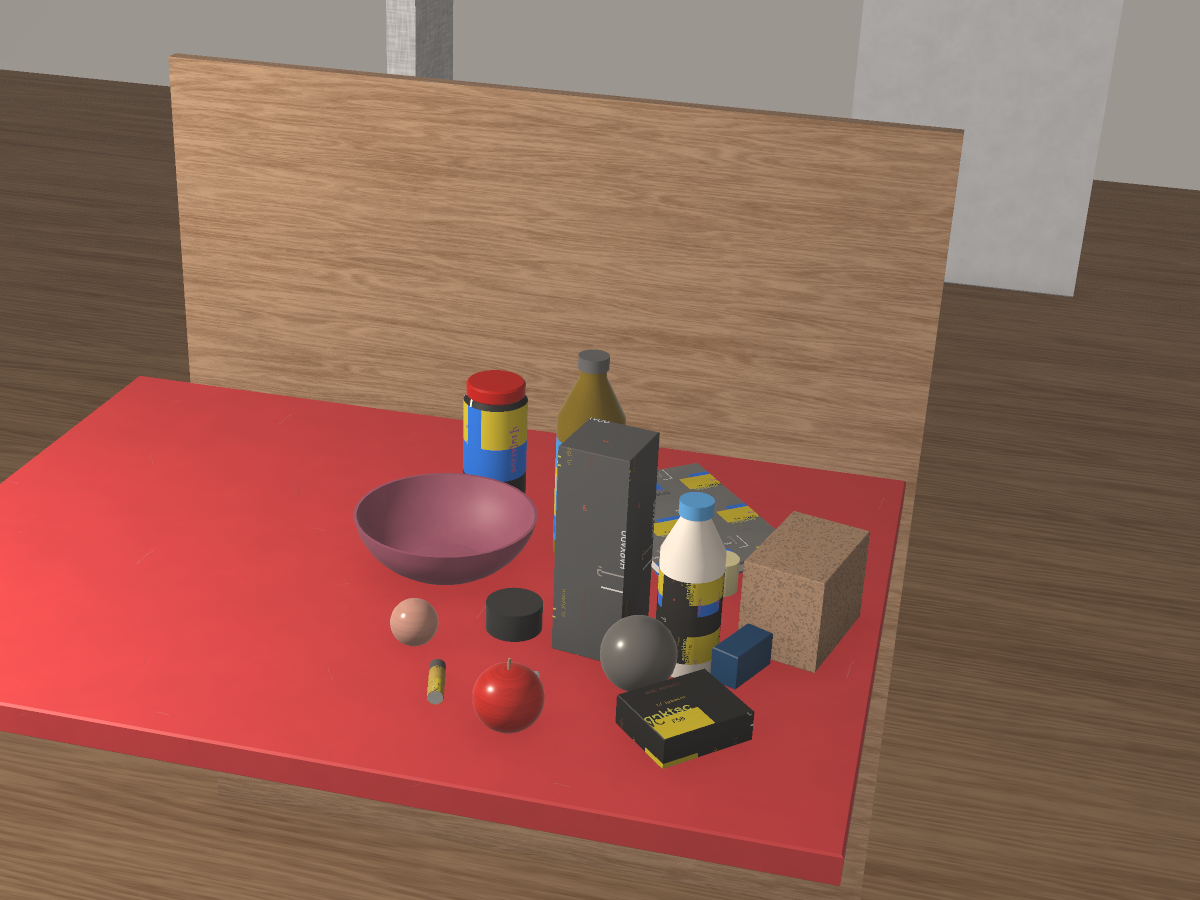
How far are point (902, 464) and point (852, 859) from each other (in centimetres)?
58.9

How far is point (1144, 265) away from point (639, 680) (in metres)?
3.90

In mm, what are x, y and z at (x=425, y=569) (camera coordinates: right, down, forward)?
(-161, 110, 1548)

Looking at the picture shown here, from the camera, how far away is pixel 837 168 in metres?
1.88

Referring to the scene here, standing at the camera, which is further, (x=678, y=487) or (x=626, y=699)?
(x=678, y=487)

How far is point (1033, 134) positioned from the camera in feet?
14.70

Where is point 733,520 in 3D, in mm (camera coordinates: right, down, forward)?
(137, 72, 1725)

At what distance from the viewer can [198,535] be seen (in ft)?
5.49

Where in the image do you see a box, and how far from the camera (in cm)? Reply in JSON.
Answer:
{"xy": [602, 532], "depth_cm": 143.8}

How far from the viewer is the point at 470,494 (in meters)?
1.69

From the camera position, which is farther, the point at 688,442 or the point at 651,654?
the point at 688,442

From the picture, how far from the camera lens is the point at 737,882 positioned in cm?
231.9

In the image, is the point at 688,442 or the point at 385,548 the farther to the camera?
the point at 688,442

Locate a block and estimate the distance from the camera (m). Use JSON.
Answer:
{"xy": [741, 656], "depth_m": 1.449}

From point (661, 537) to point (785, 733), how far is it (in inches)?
13.09

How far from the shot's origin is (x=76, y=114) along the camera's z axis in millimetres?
5970

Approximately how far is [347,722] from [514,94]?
0.84m

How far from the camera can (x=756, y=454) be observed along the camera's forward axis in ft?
6.72

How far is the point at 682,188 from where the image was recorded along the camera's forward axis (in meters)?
1.93
